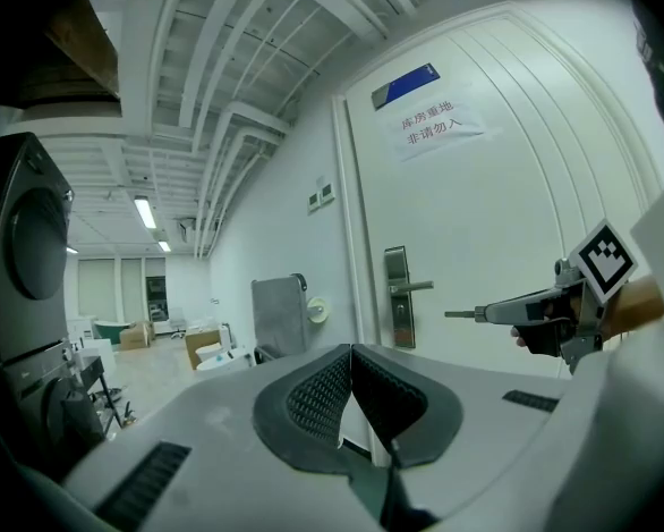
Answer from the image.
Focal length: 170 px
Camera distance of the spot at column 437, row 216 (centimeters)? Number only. 42.6
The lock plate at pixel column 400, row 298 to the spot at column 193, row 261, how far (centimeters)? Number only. 534.4
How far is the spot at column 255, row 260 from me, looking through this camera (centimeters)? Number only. 153.3
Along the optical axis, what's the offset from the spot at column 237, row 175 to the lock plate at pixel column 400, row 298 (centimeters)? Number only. -114.0
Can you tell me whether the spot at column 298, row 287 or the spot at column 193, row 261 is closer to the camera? spot at column 298, row 287
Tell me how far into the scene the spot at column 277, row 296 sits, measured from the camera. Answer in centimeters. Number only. 81.7
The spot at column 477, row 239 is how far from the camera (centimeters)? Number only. 35.4
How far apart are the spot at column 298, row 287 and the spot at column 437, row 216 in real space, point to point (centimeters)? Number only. 55.0
